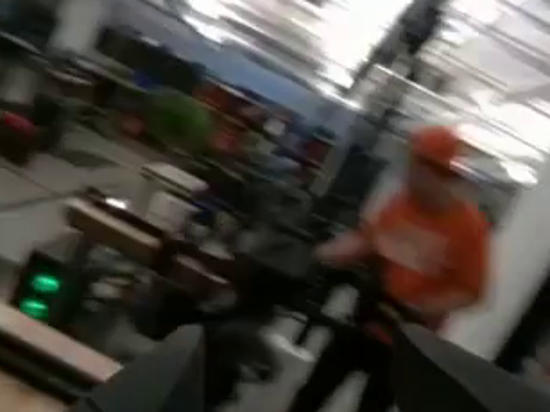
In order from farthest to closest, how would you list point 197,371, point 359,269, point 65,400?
point 359,269
point 65,400
point 197,371

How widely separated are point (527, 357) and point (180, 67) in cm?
527.5

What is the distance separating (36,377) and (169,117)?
1428mm

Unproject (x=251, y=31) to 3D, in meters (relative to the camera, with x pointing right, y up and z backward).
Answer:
(-0.220, 1.603, -5.488)

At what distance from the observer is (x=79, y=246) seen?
210.1 centimetres

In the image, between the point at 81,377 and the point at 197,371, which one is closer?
the point at 197,371

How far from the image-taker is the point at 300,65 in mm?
5469

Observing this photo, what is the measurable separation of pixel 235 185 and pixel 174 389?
212.4 cm

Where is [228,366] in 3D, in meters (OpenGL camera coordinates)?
(-0.040, -0.137, -0.484)

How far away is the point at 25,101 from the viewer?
567.3cm

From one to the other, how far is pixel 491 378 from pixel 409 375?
0.018 m

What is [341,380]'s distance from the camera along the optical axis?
1.996 metres

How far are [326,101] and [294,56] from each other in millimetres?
512

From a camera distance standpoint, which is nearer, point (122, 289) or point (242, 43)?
point (122, 289)

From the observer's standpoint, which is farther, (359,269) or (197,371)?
(359,269)

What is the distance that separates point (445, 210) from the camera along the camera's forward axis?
185.5cm

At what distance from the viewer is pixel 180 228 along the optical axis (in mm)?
2033

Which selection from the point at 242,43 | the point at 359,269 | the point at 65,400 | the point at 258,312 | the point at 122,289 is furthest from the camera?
the point at 242,43

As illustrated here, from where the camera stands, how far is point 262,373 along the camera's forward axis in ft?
1.606

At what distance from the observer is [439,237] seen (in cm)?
184.8

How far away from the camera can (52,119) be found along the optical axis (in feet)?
18.709

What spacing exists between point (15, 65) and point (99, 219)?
4.416 meters

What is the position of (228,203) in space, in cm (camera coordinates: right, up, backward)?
(-17.8, 0.8, -220.9)
